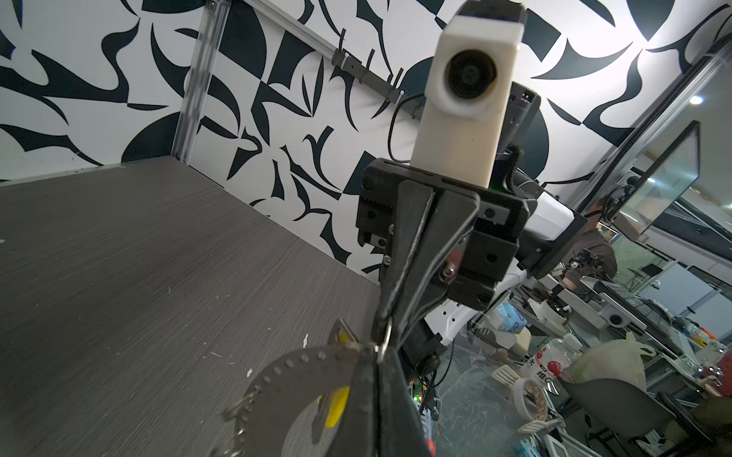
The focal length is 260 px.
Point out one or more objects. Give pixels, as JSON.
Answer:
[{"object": "yellow key", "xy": [336, 408]}, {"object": "small silver ring", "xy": [387, 337]}, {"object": "keyring", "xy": [292, 372]}]

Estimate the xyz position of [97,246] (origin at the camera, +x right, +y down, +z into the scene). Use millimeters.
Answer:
(-463, 44, 425)

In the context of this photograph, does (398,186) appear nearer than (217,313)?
Yes

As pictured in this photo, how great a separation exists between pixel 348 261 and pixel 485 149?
28.58 inches

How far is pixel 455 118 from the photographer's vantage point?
0.133 meters

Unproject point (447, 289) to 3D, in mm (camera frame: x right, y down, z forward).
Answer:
(43, 39, 152)

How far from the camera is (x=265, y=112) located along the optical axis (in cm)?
71.3

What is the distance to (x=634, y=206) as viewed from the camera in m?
0.548

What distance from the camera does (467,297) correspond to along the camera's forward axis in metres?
0.162

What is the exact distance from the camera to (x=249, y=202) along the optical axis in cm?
80.9

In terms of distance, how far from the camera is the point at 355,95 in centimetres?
66.7

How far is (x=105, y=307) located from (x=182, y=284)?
9.7cm

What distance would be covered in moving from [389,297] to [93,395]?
1.367 ft

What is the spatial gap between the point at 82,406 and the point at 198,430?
122 mm

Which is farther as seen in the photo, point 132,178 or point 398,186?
point 132,178

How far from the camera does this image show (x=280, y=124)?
0.718 m

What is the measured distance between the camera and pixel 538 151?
65.1cm

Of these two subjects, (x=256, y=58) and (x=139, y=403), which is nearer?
(x=139, y=403)
